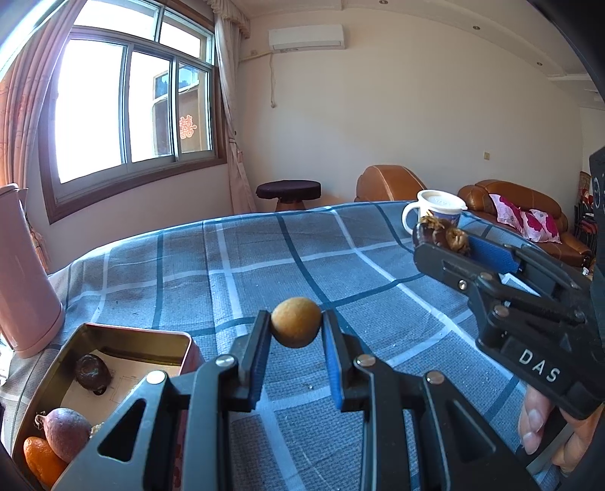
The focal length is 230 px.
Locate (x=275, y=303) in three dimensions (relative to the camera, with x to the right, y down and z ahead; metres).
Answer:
(-0.024, 0.053, 0.268)

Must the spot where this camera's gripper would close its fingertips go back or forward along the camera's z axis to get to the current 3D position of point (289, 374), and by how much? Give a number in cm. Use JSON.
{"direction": "forward", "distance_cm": 4.9}

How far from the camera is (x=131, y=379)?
15.6 cm

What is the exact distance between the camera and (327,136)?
215.7cm

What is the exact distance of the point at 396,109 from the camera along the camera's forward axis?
1868mm

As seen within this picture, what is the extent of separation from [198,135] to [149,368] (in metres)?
2.26

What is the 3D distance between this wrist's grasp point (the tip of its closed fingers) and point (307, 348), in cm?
9.3

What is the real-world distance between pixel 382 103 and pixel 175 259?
2.48 meters

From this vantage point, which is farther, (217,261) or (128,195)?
(128,195)

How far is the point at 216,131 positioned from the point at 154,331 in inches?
90.82

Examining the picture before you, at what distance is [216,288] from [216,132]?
7.209 feet

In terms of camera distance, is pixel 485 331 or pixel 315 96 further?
pixel 315 96

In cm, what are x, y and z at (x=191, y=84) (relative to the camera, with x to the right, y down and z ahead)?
(-95.9, -159.6, 150.7)

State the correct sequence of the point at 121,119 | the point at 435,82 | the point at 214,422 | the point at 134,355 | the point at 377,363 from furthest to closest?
the point at 435,82, the point at 121,119, the point at 134,355, the point at 377,363, the point at 214,422

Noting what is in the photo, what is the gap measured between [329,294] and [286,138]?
236.6cm

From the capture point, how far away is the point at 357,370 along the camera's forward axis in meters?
0.07

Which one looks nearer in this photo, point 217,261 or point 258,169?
point 217,261

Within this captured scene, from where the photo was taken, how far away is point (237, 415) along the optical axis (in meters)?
0.14

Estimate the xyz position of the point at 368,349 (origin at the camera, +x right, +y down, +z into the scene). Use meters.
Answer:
(0.069, 0.087, 0.201)

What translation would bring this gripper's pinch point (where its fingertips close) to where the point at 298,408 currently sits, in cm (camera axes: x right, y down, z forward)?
(0.2, 7.9, 1.8)

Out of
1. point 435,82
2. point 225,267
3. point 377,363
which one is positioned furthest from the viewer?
point 435,82

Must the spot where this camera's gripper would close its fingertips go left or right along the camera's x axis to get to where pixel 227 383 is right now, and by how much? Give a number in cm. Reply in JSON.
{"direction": "left", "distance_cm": 2.4}

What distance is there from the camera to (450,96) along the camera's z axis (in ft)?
5.33

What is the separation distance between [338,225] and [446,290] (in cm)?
21.8

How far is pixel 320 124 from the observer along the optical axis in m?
2.11

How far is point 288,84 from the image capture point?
6.400 ft

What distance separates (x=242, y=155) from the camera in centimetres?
218.2
